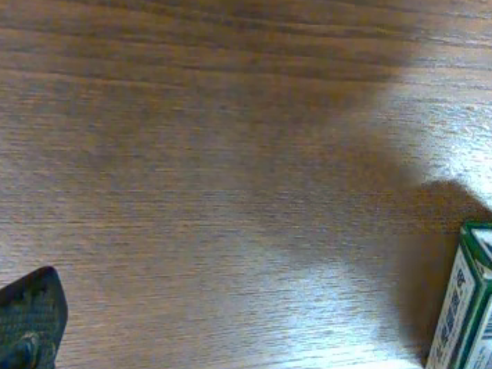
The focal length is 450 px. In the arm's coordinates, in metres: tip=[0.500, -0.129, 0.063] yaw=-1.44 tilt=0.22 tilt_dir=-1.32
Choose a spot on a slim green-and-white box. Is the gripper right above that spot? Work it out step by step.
Slim green-and-white box: at (471, 346)
Spot straight below the gripper: (243, 146)
Gap right in the image ≈ 0.088 m
Gap up in the image ≈ -0.088 m
Image right, in the arm's axes = (cos(yaw), sin(yaw)) = (cos(-1.44), sin(-1.44)) = (0.130, -0.991)
Image up, in the arm's axes = (-sin(yaw), cos(yaw)) = (0.991, 0.130)
Move = gap right × image right + gap up × image up = 0.088 × (0.130, -0.991) + (-0.088) × (0.991, 0.130) = (-0.076, -0.099) m
Target = tip + move = (0.500, -0.129) + (-0.076, -0.099) = (0.424, -0.228) m
Distance to move = √((-0.076)² + (-0.099)²) = 0.125 m
Lined up (within 0.02 m)? 0.125 ≥ 0.02, so no
